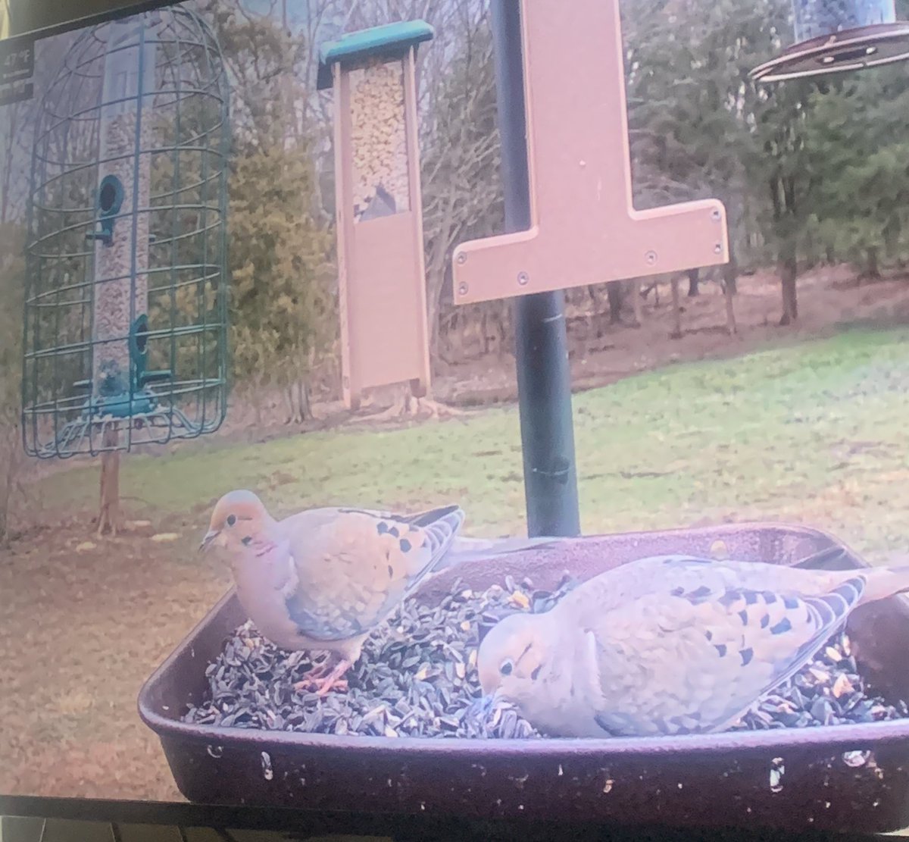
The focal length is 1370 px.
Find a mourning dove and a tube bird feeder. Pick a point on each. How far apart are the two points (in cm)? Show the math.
Mourning dove: at (336, 569), depth ≈ 111.6 cm
Tube bird feeder: at (122, 222), depth ≈ 125.3 cm
Gap across the image ≈ 36.8 cm
Depth gap = 125.3 − 111.6 = 13.7 cm
Straight-line distance = √(gap across the image² + depth gap²) = √(36.8² + 13.7²) = 39.3 cm
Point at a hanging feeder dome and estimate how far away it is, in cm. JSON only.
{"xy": [128, 240], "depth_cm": 125.0}
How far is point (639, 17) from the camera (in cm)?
111.7
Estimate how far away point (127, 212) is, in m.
1.253
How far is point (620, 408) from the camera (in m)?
1.097
